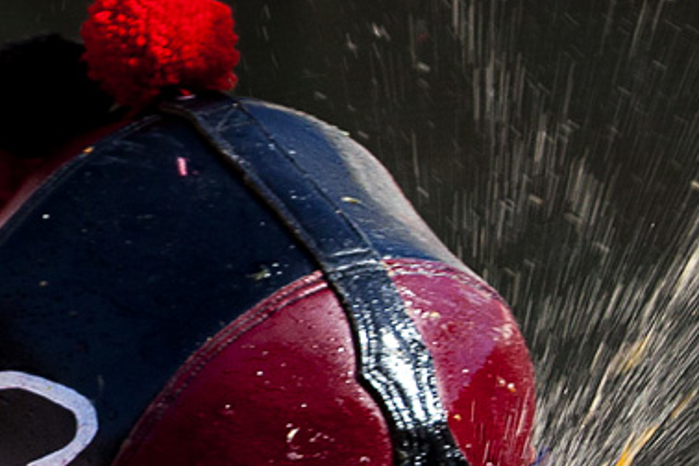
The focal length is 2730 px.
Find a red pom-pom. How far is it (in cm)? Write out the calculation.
Location: (158, 39)
Opposite edges: (80, 32), (237, 43)
Apparent span = √((237 - 80)² + (43 - 32)²) = 157 px
Real span ≈ 6.6 cm
Depth = focal length · real span / apparent span = 2730 · 6.6 / 157 = 114.8 cm
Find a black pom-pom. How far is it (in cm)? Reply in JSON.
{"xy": [37, 97], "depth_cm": 116.1}
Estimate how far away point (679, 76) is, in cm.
182.2
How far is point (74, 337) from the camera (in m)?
1.089
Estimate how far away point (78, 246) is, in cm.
110.7
